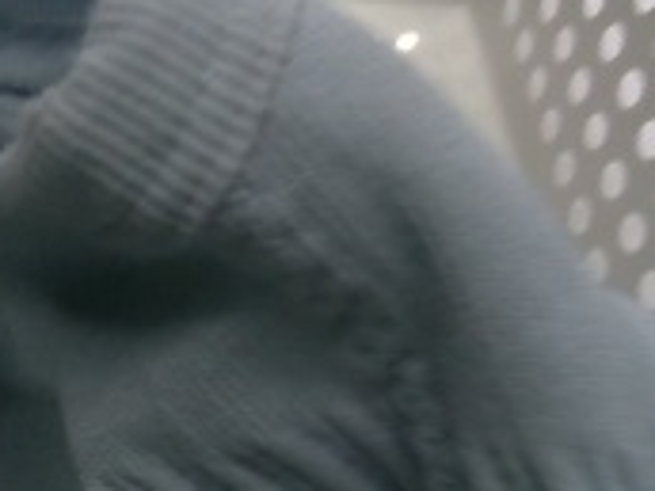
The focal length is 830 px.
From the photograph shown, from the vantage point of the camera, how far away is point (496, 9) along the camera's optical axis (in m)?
0.260

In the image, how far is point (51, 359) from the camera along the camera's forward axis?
85 mm

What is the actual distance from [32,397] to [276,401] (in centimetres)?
3.0

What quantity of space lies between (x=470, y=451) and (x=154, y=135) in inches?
1.45

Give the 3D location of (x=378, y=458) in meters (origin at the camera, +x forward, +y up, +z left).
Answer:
(0.075, -0.019, -0.005)

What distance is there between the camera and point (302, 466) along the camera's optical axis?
0.076m

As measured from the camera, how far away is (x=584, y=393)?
0.068 m

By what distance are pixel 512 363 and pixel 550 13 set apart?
189mm

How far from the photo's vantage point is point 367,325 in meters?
0.072

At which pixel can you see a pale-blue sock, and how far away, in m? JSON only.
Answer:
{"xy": [291, 352], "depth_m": 0.075}

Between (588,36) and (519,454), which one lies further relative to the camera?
(588,36)

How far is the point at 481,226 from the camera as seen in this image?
6.8 cm

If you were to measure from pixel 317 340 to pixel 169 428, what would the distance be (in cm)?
1.8

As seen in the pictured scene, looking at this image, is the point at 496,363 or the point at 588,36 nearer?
the point at 496,363

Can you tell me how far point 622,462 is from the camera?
6.7 cm

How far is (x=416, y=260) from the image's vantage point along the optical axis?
0.226 ft

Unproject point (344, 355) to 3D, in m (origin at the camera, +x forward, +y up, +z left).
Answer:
(0.073, -0.010, -0.001)
